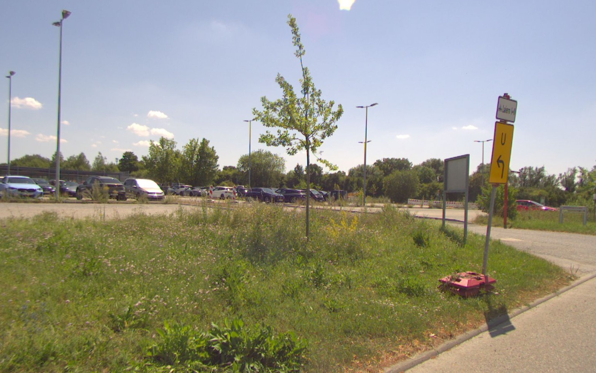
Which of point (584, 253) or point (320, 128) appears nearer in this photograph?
point (320, 128)

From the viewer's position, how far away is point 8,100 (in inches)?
1329

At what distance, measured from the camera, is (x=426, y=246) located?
26.9 feet

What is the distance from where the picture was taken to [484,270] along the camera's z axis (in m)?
7.65

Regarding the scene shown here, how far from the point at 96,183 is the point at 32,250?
783 inches

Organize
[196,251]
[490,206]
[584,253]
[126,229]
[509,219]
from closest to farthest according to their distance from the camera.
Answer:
[196,251] → [126,229] → [584,253] → [509,219] → [490,206]

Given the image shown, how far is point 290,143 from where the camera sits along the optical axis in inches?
343

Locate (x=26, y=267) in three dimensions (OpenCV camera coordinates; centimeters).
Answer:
(-365, 105, 512)

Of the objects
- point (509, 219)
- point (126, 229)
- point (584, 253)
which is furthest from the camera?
point (509, 219)

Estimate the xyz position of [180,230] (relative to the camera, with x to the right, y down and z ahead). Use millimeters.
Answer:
(-2493, 892, 8313)

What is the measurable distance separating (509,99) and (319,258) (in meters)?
3.91

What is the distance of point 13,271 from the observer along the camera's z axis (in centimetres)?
483

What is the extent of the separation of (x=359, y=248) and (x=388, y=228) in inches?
157

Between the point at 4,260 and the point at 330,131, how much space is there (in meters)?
6.15

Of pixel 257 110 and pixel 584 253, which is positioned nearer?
pixel 257 110

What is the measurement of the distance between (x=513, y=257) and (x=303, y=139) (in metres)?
5.38

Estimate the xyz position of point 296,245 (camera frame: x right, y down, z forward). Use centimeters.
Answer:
(-4, 108, 772)

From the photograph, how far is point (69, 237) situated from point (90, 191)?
19.8 metres

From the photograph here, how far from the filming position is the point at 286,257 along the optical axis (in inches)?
269

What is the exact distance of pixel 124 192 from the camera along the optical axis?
25.6 metres

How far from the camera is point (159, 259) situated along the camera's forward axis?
5725 mm

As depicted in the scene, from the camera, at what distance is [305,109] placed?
26.5 ft

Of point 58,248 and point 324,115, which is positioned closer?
point 58,248
